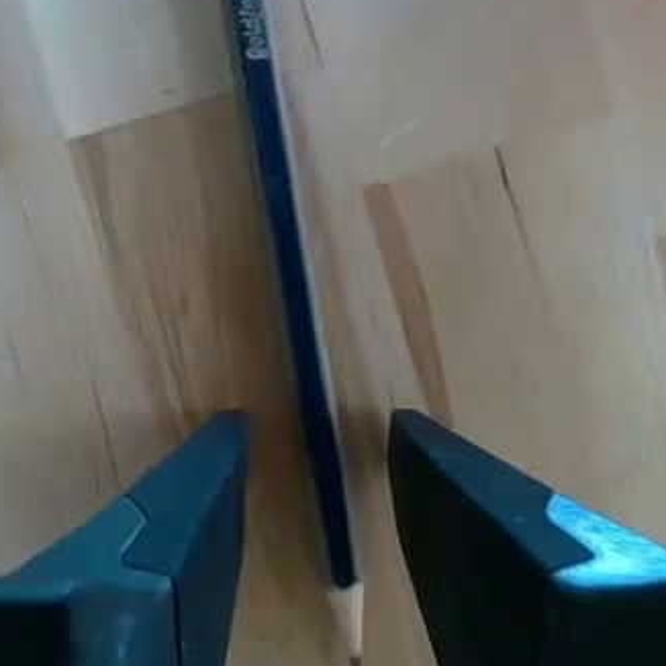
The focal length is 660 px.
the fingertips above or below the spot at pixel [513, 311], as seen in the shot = below
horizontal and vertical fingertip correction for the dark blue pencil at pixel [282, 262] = 0.7 cm left, then 2.7 cm up
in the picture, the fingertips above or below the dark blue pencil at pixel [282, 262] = below
